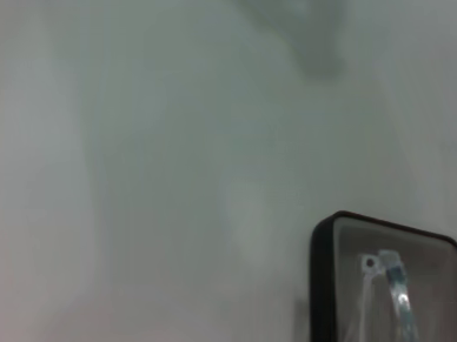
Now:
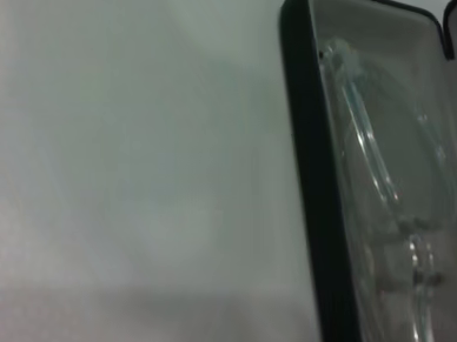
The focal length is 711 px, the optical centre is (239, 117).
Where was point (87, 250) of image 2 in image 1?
out of view
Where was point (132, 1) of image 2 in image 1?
[183, 237]
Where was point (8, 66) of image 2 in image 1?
[78, 296]
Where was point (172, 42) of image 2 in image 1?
[212, 271]
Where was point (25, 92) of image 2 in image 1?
[88, 318]
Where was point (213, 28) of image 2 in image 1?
[249, 257]
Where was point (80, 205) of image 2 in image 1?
out of view
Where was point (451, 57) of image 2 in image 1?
out of view
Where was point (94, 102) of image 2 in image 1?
[141, 325]
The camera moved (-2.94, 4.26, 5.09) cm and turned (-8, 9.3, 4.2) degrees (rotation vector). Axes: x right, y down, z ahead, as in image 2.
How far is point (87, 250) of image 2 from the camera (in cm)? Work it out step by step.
In image 1: out of view, so can't triangulate
Depth by eye ~ 16.8 cm
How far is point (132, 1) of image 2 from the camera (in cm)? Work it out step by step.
In image 1: (183, 237)
Lens distortion: small
With the camera's turn undone = (183, 237) rotated by (8, -9.3, -4.2) degrees = (71, 146)
Disparity in y = 146 - 1 = 145 px
Pixels from centre = 146 - 117 = 29 px
Depth = (focal length * move down - pixels from centre * move ahead) / disparity = (711 * 4.26 - 29 * 5.09) / 145 = (3028.86 - 147.61) / 145 = 2881.25 / 145 = 19.9 cm
